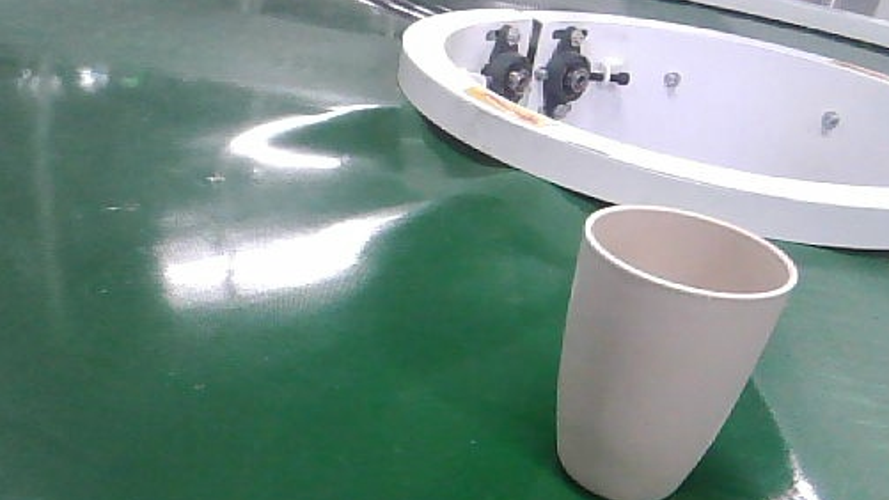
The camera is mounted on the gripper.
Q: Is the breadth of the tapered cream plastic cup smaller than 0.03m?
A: No.
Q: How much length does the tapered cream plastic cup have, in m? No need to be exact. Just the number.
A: 0.12
